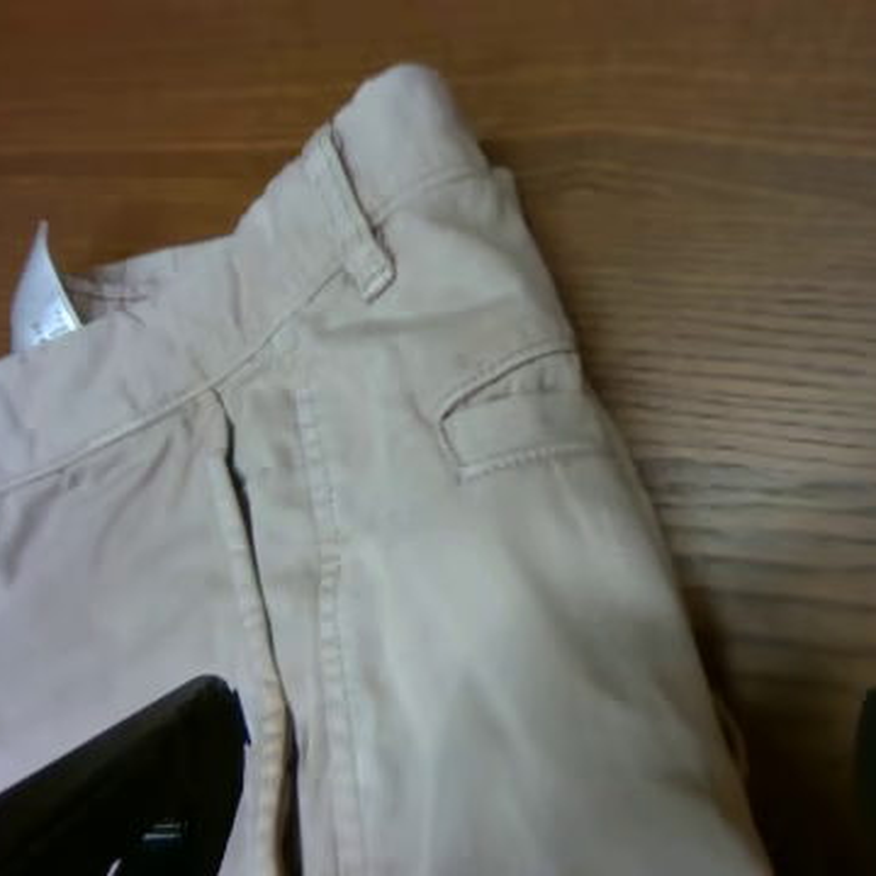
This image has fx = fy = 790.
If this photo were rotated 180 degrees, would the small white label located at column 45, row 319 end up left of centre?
no

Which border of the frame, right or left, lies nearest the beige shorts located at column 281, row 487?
left

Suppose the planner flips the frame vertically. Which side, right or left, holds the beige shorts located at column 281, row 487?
left

